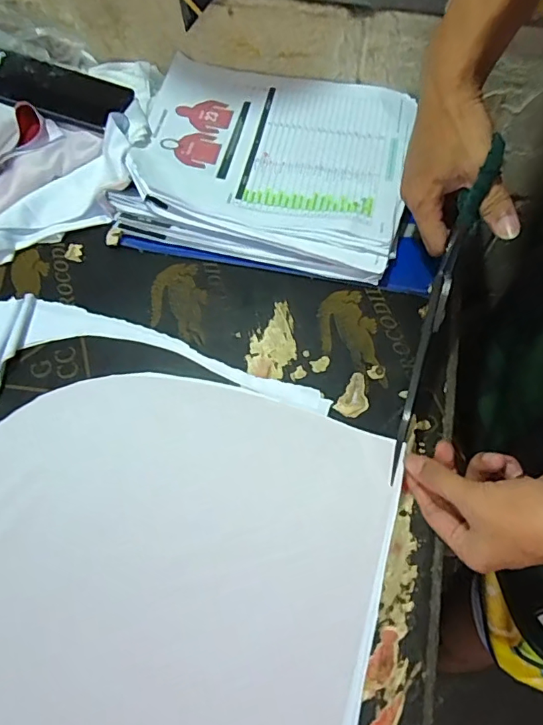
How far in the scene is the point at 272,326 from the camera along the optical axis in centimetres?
47.4

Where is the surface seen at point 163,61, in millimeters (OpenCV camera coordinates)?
(-130, -361, 594)

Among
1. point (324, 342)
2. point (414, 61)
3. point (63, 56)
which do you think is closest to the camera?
point (324, 342)

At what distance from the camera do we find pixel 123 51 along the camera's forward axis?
599 millimetres

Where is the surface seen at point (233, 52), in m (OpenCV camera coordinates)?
(-0.043, -0.353, 0.562)

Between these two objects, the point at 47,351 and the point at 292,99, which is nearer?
the point at 47,351

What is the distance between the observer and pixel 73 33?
58.6 centimetres

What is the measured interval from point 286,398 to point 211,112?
34.1 centimetres

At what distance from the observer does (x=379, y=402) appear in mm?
438

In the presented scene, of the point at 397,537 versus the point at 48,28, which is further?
the point at 48,28

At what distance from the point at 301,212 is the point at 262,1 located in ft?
0.741

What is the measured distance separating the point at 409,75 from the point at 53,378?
496 millimetres

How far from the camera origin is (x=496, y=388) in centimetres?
47.6

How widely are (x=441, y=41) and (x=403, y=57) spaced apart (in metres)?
0.177

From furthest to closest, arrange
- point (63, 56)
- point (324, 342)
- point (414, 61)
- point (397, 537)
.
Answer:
1. point (63, 56)
2. point (414, 61)
3. point (324, 342)
4. point (397, 537)

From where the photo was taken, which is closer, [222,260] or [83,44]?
[222,260]

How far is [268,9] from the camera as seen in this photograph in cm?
51.3

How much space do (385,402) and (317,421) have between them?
0.064m

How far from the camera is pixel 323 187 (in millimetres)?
503

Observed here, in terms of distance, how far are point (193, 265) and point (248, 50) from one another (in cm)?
26.3

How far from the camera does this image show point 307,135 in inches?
21.23

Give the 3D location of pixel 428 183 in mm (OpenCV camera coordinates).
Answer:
(131, -150, 407)

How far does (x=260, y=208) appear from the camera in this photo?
0.495 meters
